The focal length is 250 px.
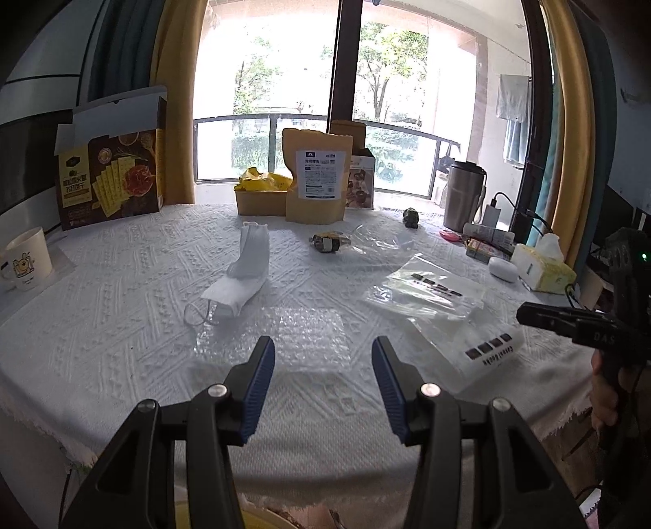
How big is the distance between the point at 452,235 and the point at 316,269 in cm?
32.5

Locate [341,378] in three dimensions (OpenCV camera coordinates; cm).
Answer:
(1.5, 7.8, 18.4)

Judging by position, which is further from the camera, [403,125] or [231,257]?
[403,125]

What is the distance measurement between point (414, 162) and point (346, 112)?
1.805m

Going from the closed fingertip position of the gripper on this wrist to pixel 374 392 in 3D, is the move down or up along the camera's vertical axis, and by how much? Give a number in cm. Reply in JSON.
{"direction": "down", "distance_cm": 5.2}

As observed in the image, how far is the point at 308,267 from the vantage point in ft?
1.086

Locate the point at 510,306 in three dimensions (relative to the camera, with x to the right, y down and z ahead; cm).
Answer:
(26.0, 4.0, 27.2)

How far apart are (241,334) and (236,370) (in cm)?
12.6

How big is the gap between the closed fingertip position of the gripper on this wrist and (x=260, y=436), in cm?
7.8

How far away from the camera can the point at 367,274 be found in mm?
324

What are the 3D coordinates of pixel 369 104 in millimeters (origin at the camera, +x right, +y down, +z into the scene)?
(444, -1599, 1881)

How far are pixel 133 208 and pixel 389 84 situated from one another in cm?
237.7

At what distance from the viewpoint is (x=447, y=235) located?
0.469 meters

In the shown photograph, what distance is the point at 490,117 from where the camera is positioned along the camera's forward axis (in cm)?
151.2

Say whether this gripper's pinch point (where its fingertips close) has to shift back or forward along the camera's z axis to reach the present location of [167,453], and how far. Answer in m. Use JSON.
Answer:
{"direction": "back", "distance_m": 0.075}

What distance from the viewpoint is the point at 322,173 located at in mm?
445

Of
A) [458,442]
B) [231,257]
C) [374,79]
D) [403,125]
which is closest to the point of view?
[458,442]

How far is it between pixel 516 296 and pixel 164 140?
2.784ft

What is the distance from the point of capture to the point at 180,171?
0.566 metres

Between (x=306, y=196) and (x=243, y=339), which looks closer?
(x=243, y=339)

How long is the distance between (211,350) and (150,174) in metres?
0.522

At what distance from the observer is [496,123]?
1.465m

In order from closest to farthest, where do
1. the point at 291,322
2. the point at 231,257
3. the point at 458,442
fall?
the point at 458,442 < the point at 291,322 < the point at 231,257

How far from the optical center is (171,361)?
17.5 cm

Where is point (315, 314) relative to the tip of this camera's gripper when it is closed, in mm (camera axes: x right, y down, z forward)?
(-6, 1, 113)

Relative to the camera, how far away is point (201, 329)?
0.694ft

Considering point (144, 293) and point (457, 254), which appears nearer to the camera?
point (144, 293)
